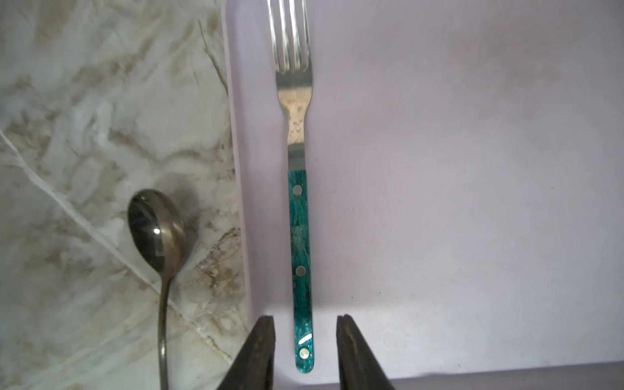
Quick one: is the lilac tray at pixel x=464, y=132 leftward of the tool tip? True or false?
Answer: False
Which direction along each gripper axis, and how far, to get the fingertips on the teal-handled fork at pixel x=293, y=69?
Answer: 1.0 cm to the left, then 9.5 cm up, then 10.0 cm forward
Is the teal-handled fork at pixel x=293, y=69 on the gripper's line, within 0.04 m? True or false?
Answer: False
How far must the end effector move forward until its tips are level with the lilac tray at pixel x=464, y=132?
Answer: About 7.6 cm
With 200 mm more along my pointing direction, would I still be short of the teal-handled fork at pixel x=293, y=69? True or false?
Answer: False
